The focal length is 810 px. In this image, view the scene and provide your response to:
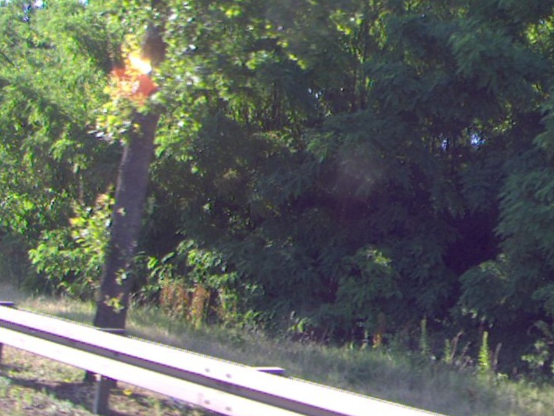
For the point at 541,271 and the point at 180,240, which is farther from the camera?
the point at 180,240

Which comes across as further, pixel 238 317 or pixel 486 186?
pixel 238 317

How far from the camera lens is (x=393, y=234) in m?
18.7

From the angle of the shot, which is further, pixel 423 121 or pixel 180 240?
pixel 180 240

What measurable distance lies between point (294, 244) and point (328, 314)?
223 centimetres

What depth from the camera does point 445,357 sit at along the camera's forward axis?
40.1 feet

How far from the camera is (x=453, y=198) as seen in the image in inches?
599

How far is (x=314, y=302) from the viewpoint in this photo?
16468mm

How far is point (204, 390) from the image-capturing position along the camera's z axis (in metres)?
5.29

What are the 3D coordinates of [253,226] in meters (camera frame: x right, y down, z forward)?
(-0.50, 0.45, 20.64)

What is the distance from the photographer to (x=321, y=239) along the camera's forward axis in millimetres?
17118

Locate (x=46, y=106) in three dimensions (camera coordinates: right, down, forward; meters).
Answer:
(-4.03, -1.72, 16.28)

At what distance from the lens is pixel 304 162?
58.2ft

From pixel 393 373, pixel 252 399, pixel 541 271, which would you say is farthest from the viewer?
pixel 541 271

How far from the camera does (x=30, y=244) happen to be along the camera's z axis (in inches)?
835

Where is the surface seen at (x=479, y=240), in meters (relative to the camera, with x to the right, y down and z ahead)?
(4.48, 0.66, 17.74)

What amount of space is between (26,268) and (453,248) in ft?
34.6

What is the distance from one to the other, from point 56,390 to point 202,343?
5.65 m

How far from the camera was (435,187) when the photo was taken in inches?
601

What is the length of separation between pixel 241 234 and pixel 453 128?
5.82 metres

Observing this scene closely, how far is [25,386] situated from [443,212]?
9.10 m

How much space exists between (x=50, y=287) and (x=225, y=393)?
51.0 ft

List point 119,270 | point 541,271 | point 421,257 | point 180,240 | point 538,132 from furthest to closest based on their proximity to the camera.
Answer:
point 180,240
point 421,257
point 538,132
point 541,271
point 119,270
